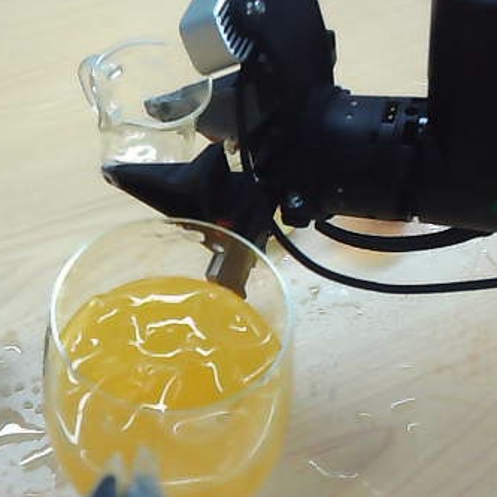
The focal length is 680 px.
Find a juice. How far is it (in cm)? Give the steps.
Position in the image: (167, 369)
Endpoints: (48, 348), (281, 441)
Size in pixels = √((281 - 48)² + (441 - 348)²) = 251 px
Physical size ≈ 7.5 cm
Distance = focal length × physical size / size in pixels = 680 × 7.5 / 251 = 20.3 cm
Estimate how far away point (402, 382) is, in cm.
39.6
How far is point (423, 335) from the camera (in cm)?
41.9
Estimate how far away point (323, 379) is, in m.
0.394
